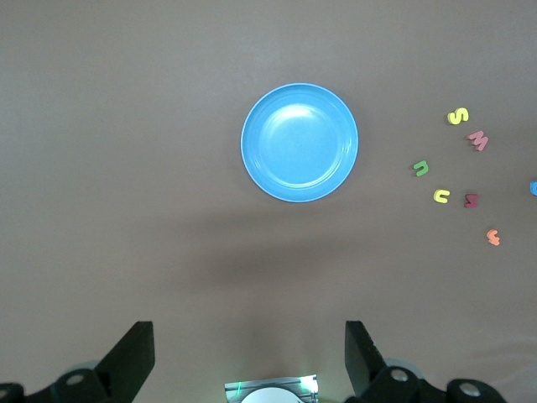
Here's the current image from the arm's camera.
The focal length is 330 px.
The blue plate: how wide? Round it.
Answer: approx. 20 cm
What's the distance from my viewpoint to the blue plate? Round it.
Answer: approx. 56 cm
